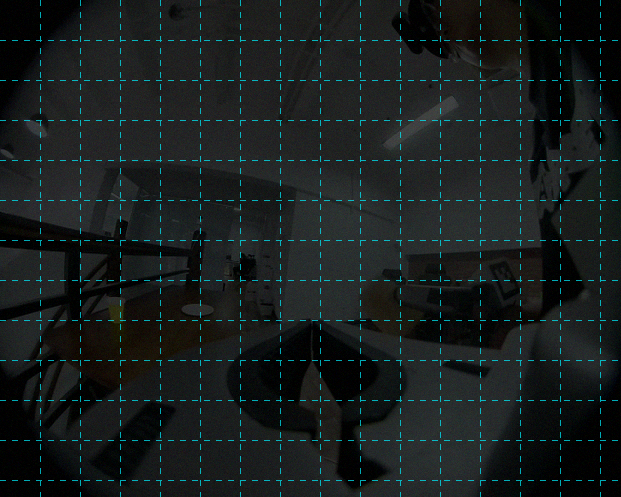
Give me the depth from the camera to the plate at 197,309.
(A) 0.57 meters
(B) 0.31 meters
A
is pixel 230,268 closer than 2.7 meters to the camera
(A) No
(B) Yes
A
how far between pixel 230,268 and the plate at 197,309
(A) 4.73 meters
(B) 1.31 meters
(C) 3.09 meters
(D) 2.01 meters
A
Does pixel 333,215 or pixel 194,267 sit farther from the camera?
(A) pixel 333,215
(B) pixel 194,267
A
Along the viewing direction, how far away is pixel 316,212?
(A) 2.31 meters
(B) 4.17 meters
A
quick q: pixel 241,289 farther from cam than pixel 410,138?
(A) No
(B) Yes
B
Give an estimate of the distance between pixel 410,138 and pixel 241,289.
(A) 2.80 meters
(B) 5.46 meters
B
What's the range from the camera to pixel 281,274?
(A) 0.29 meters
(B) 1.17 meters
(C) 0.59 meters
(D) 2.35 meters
D
